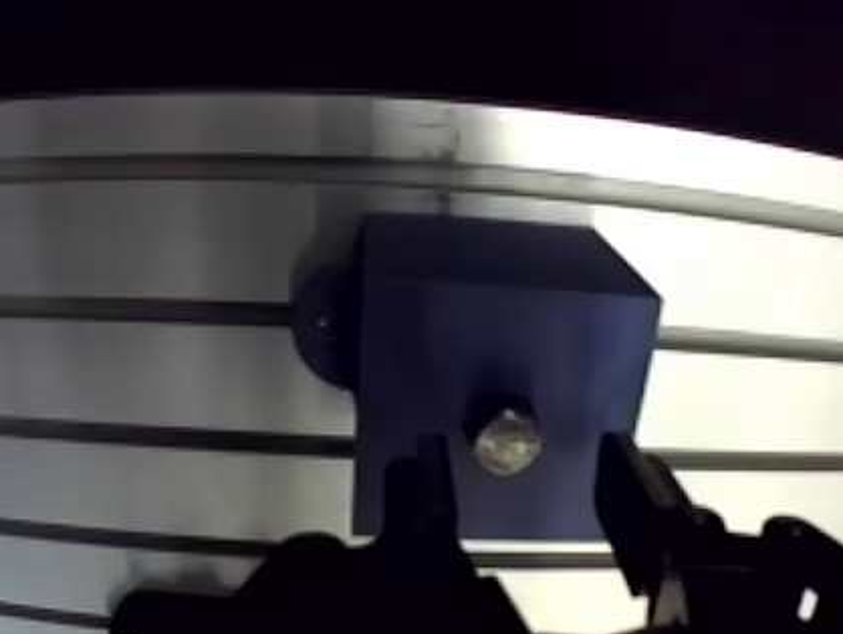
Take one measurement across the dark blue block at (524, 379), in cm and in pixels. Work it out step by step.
Real span ≈ 7.3 cm
Edge pixels: (358, 374), (644, 383)
Span in pixels = √((644 − 358)² + (383 − 374)²) = 286 px
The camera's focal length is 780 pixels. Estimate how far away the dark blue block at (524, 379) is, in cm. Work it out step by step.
Distance = focal length × real span / span in pixels = 780 × 7.3 / 286 = 19.9 cm
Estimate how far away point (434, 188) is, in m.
0.240
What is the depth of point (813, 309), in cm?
25.6
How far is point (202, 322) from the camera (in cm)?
26.1
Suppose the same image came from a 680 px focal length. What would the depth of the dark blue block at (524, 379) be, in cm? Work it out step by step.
Distance = focal length × real span / span in pixels = 680 × 7.3 / 286 = 17.4 cm
